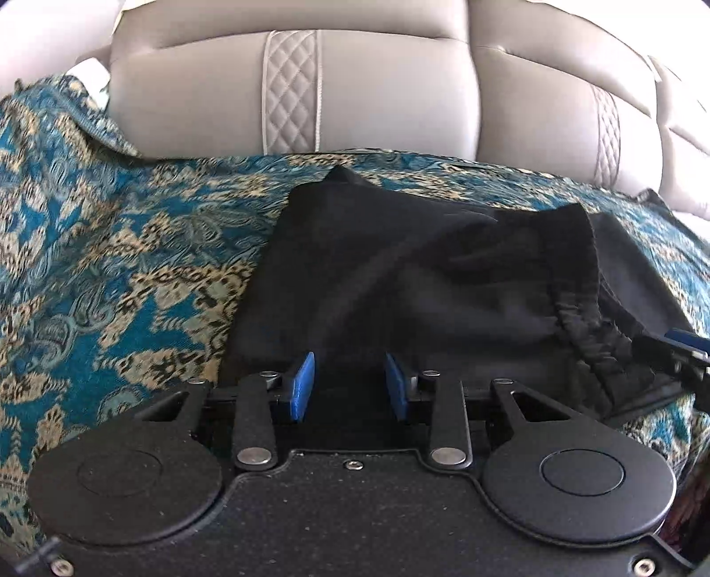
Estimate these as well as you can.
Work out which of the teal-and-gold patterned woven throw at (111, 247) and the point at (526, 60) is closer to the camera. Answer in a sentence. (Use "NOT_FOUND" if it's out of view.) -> Of the teal-and-gold patterned woven throw at (111, 247) and the point at (526, 60), the shallower in depth is the teal-and-gold patterned woven throw at (111, 247).
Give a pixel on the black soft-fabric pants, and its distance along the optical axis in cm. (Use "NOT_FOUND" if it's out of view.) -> (400, 274), 21.0 centimeters
